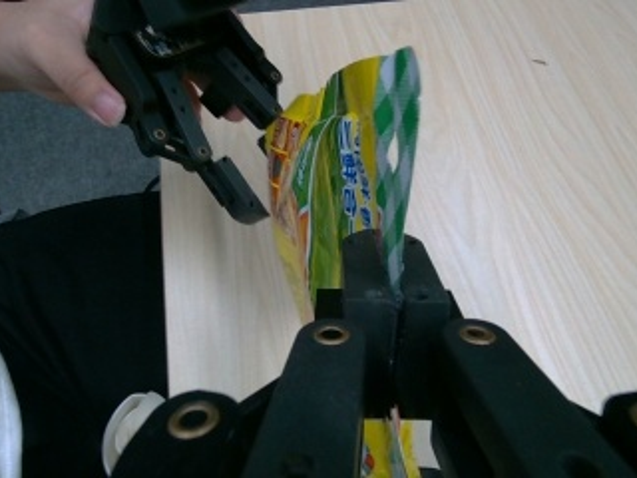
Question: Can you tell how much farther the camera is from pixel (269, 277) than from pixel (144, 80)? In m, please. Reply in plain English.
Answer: Depth difference is 0.110 m.

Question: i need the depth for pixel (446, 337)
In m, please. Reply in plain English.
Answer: It's roughly 0.071 m from the lens.

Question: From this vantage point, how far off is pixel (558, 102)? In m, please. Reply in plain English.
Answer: About 0.408 m from the camera.

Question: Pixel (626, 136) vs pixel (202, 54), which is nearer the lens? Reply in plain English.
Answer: Pixel (202, 54) is in front.

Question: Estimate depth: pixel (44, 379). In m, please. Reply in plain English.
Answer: It's roughly 0.375 m from the lens.

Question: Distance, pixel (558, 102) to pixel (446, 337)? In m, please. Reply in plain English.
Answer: That's roughly 0.426 m.

